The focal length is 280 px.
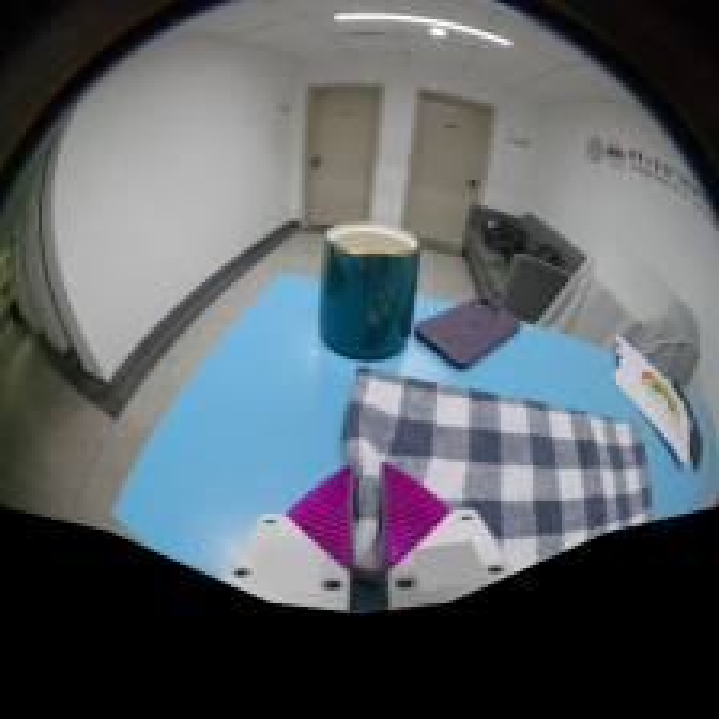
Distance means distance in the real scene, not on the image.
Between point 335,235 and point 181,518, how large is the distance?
274 mm

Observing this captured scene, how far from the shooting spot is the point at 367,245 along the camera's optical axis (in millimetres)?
235

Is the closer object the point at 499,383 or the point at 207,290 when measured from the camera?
the point at 499,383

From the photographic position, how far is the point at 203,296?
6.462ft

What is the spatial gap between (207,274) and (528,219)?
10.883 feet

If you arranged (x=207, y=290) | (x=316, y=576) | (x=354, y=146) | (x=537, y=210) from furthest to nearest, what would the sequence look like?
(x=354, y=146) → (x=537, y=210) → (x=207, y=290) → (x=316, y=576)

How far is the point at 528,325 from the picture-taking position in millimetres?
387

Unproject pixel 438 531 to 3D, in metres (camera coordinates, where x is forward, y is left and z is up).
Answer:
(0.085, -0.028, -0.063)

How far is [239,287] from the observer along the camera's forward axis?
2.23m

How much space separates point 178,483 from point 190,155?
2.21 m

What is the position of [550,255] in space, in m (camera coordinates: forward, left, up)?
(1.716, -1.497, 0.814)

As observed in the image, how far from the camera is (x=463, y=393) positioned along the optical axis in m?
0.25

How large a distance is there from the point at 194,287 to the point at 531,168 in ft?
12.68

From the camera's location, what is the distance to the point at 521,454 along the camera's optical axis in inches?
7.94

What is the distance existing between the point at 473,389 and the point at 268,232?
3.26 metres

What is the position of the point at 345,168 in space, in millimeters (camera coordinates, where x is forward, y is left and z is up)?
(2991, 192, 2430)

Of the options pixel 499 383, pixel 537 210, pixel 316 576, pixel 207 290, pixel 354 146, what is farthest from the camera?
pixel 354 146

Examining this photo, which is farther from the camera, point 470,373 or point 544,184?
point 544,184

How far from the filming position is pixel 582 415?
9.01 inches

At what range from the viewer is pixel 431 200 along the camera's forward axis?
3065 millimetres

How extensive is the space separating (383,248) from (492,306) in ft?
0.78

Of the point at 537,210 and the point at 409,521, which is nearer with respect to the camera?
the point at 409,521

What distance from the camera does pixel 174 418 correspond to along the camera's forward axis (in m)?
0.21
